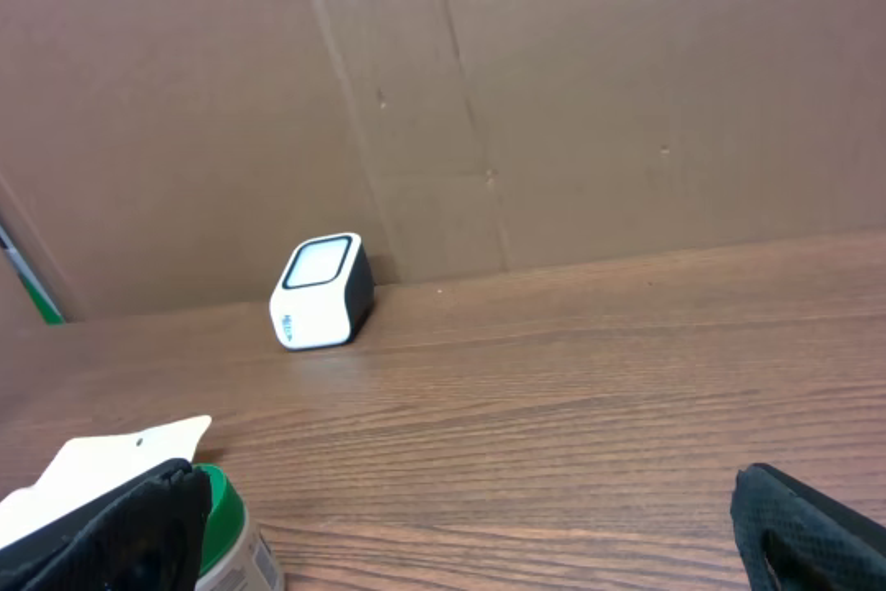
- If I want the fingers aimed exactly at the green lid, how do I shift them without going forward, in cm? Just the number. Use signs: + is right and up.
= -12.8, -14.2
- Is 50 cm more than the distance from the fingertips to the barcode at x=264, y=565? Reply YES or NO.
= YES.
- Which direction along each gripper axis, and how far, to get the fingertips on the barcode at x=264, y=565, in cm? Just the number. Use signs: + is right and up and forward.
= -11.9, -18.4, 12.8
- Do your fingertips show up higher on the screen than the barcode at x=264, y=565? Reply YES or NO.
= YES.
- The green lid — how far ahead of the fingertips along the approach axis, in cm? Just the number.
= 11.8
